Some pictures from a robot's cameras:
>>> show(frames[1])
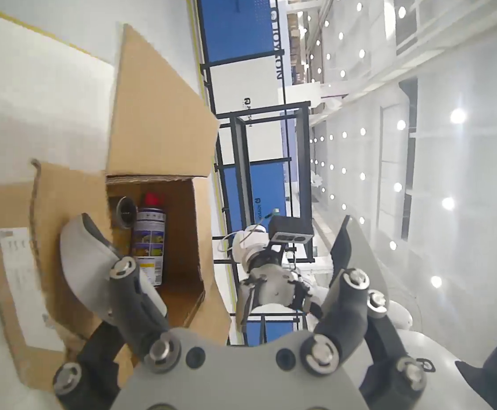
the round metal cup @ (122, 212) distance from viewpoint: 32 cm
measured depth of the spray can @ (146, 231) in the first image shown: 41 cm
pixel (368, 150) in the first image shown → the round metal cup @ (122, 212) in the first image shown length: 686 cm
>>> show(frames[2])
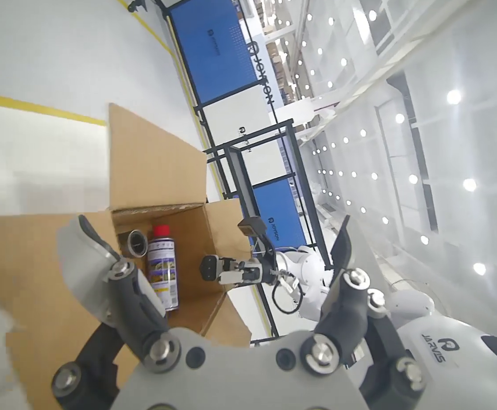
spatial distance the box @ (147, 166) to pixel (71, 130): 25 cm
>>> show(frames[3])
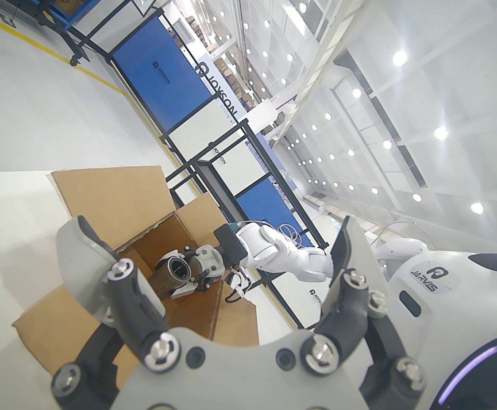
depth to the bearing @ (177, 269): 38 cm
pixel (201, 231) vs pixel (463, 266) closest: pixel (463, 266)
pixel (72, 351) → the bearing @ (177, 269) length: 19 cm
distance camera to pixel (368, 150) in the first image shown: 599 cm
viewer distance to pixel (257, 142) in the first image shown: 305 cm
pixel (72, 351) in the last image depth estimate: 27 cm
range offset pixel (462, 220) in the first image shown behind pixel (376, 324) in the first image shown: 389 cm
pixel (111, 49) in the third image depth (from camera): 300 cm
